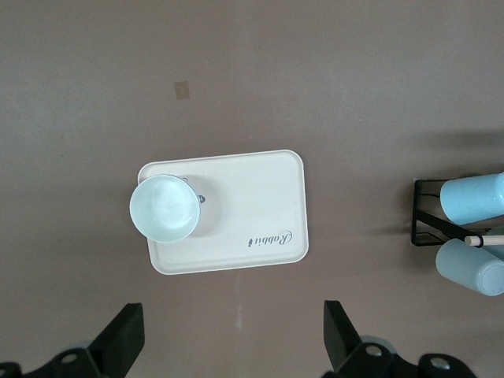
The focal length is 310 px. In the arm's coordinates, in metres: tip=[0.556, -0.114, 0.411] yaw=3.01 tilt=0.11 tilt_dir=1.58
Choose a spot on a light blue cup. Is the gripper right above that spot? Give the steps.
Light blue cup: at (471, 200)
Where the gripper would land: (245, 182)
Error right in the picture ~ 0.340 m
Error up in the picture ~ -0.014 m
Picture right, in the arm's axes = (cos(yaw), sin(yaw)) = (cos(3.01), sin(3.01)) = (-0.991, 0.131)
Picture up, in the arm's axes = (-sin(yaw), cos(yaw)) = (-0.131, -0.991)
Move = error right * picture right + error up * picture up = 0.340 * (-0.991, 0.131) + (-0.014) * (-0.131, -0.991) = (-0.335, 0.058) m
New position = tip + move = (0.556, -0.114) + (-0.335, 0.058) = (0.221, -0.056) m
Distance to move = sqrt((-0.335)**2 + 0.058**2) = 0.340 m
Lined up (within 0.02 m)? 0.340 >= 0.02, so no
